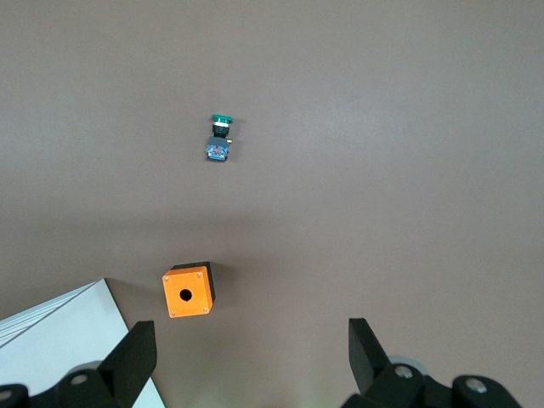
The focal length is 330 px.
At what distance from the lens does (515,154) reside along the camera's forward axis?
59.4cm

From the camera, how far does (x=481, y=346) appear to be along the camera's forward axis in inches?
25.38

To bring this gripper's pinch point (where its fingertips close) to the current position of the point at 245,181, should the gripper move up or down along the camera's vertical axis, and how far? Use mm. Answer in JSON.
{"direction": "up", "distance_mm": 104}

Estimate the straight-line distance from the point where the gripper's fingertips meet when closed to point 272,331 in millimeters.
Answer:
522

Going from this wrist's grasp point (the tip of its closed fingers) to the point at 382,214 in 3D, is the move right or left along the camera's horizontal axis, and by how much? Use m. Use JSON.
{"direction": "right", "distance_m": 0.213}

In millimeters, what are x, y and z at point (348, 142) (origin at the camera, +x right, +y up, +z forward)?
(135, 114, 597)

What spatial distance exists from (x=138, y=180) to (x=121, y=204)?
5.7 centimetres

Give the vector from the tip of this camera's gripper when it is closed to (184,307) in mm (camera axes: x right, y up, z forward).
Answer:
(-148, -121, 416)

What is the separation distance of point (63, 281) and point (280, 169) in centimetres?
47.9

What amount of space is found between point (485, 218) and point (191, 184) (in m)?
0.553

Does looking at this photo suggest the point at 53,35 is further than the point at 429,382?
Yes

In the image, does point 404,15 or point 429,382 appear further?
point 404,15

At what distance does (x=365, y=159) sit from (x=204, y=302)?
0.387m

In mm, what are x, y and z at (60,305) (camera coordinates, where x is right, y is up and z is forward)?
(-339, -160, 519)

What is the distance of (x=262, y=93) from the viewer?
0.589 meters

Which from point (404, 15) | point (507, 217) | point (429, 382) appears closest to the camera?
point (429, 382)

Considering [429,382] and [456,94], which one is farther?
[456,94]

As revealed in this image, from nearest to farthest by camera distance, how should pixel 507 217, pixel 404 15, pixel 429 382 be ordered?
pixel 429 382 < pixel 404 15 < pixel 507 217

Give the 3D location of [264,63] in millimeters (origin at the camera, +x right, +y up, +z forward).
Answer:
(-16, 252, 582)

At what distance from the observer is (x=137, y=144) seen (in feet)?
1.986

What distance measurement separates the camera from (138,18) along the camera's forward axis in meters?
0.575

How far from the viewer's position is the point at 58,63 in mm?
588

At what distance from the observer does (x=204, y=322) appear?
2.131ft

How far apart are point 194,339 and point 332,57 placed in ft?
1.957

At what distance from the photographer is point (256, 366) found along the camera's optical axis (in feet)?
2.168

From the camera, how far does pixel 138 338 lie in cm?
13.1

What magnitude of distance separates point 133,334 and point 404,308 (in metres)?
0.609
